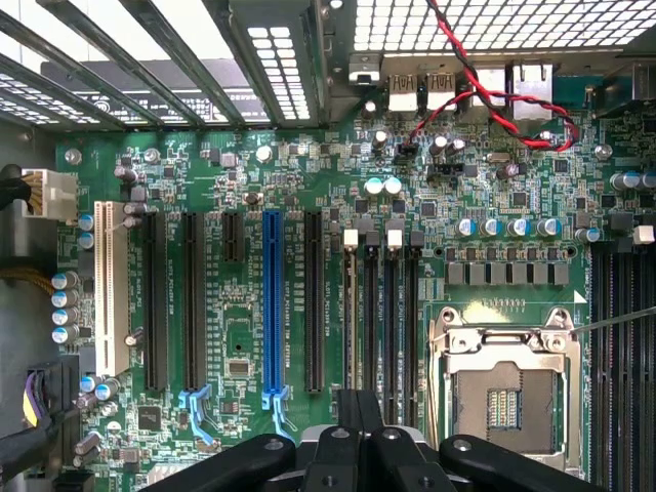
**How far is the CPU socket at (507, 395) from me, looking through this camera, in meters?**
Roughly 0.203 m

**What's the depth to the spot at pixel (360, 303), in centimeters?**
Roughly 20.6 cm

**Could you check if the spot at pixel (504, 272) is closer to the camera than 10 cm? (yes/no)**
No

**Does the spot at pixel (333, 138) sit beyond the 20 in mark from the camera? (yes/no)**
No

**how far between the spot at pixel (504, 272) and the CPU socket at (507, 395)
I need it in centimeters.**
Roughly 6.3 cm

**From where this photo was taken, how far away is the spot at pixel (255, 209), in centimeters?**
Roughly 20.9 cm

